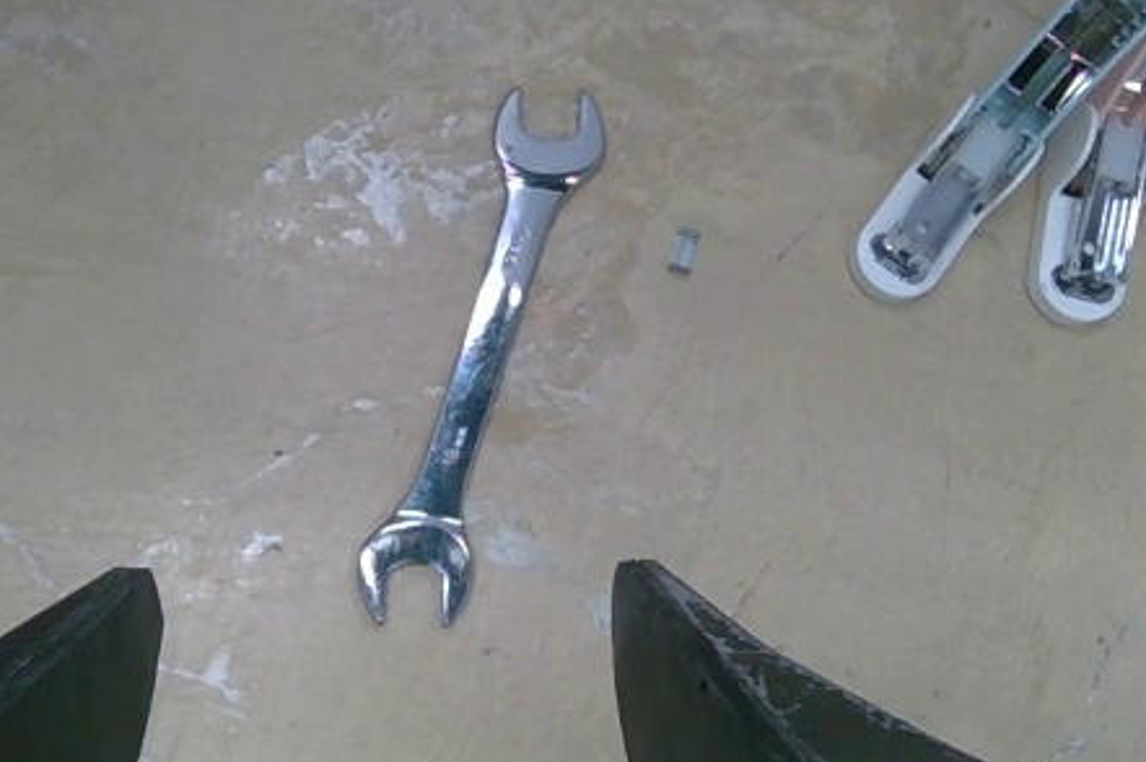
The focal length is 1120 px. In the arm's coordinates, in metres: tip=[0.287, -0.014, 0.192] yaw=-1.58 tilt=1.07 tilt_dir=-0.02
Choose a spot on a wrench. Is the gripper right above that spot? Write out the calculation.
Wrench: at (416, 540)
Going straight down, the gripper lands at: (403, 628)
Error right in the image ≈ 0.004 m
Error up in the image ≈ 0.025 m
Image right, in the arm's axes = (cos(yaw), sin(yaw)) = (cos(-1.58), sin(-1.58)) = (-0.009, -1.000)
Image up, in the arm's axes = (-sin(yaw), cos(yaw)) = (1.000, -0.009)
Move = error right · image right + error up · image up = 0.004 · (-0.009, -1.000) + 0.025 · (1.000, -0.009) = (0.025, -0.004) m
Target = tip + move = (0.287, -0.014) + (0.025, -0.004) = (0.312, -0.018) m
Length of the move = √(0.025² + (-0.004)²) = 0.025 m
Lined up (within 0.02 m)? 0.025 ≥ 0.02, so no
